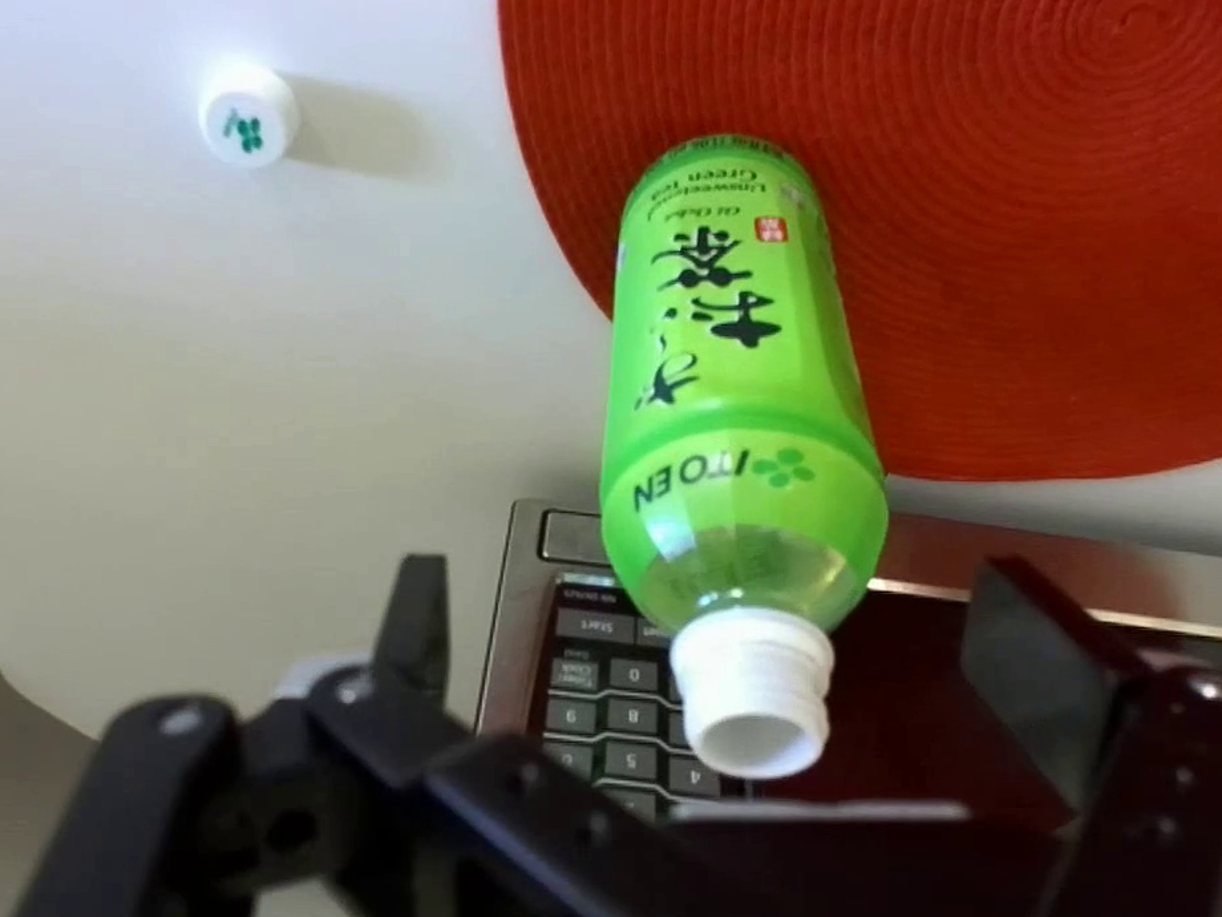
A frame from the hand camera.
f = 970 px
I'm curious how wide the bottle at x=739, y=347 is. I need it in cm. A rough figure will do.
Around 6 cm, I'd say.
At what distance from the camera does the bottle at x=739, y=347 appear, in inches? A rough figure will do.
Its depth is about 9 in.
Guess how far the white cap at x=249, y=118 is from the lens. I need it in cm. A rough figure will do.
The depth is 32 cm.
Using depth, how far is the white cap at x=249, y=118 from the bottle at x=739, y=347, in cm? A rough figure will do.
Approximately 19 cm.
